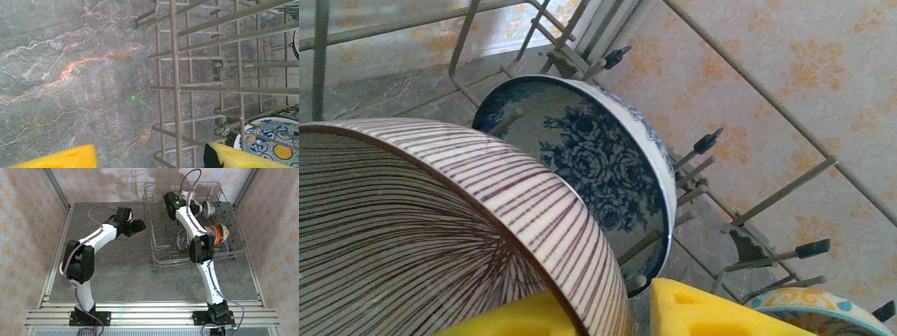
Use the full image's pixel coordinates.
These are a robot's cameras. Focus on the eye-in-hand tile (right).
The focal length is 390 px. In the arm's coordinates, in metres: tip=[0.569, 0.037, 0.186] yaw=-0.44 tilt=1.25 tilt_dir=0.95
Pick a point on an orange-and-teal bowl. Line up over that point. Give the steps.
Orange-and-teal bowl: at (839, 313)
Where the gripper would land: (624, 297)
Gap right in the picture ~ 0.140 m
Gap up in the picture ~ 0.033 m (measured in the arm's xy plane; from this camera angle, the point appears below the landing spot)
Picture right, in the arm's axes = (cos(yaw), sin(yaw)) = (cos(-0.44), sin(-0.44)) = (0.905, -0.426)
Picture up, in the arm's axes = (-sin(yaw), cos(yaw)) = (0.426, 0.905)
Move = gap right * picture right + gap up * picture up = 0.140 * (0.905, -0.426) + 0.033 * (0.426, 0.905) = (0.141, -0.030) m
New position = tip + move = (0.569, 0.037) + (0.141, -0.030) = (0.710, 0.007) m
Distance to move = sqrt(0.141**2 + (-0.030)**2) = 0.144 m
Lined up before the move (within 0.02 m)? 0.144 >= 0.02, so no
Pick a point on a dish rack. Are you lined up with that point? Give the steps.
Dish rack: at (765, 93)
Where the gripper would land: (624, 297)
Gap right in the picture ~ 0.105 m
Gap up in the picture ~ 0.150 m
Picture right, in the arm's axes = (cos(yaw), sin(yaw)) = (cos(-0.44), sin(-0.44)) = (0.905, -0.426)
Picture up, in the arm's axes = (-sin(yaw), cos(yaw)) = (0.426, 0.905)
Move = gap right * picture right + gap up * picture up = 0.105 * (0.905, -0.426) + 0.150 * (0.426, 0.905) = (0.159, 0.091) m
New position = tip + move = (0.569, 0.037) + (0.159, 0.091) = (0.728, 0.128) m
Distance to move = sqrt(0.159**2 + 0.091**2) = 0.183 m
Lined up (within 0.02 m)? 0.183 >= 0.02, so no
